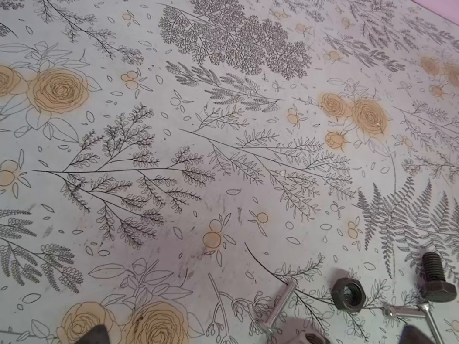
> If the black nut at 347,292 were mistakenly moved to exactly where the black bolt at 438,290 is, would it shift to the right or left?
Right.
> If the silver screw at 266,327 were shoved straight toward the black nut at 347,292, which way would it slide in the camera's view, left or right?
Right.
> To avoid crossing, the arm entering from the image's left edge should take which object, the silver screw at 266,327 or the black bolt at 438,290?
The silver screw.
